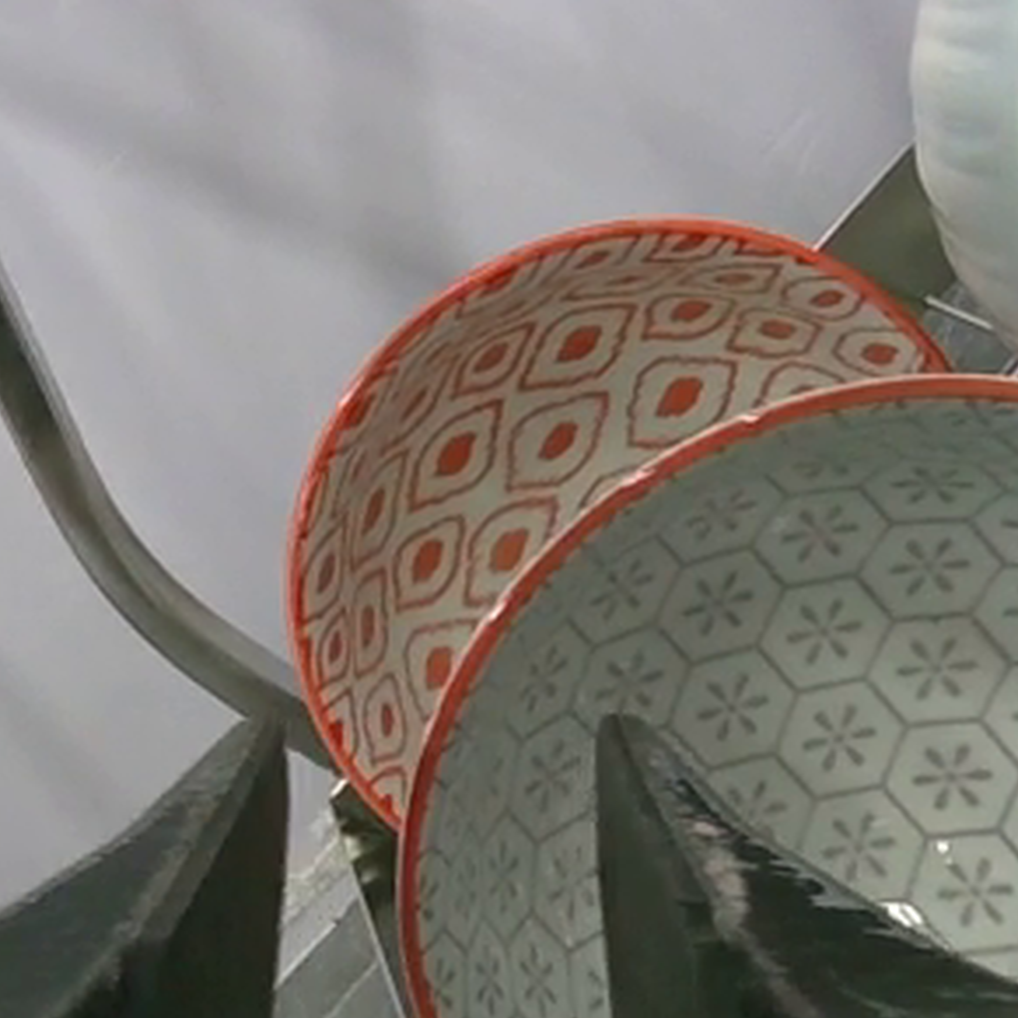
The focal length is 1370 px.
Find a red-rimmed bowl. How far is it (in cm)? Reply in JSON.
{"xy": [599, 344], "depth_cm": 25.1}
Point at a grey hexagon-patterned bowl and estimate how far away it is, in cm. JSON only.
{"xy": [1012, 659], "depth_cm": 18.9}
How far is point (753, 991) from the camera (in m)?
0.077
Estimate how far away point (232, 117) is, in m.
0.305
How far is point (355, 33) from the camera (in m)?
0.304
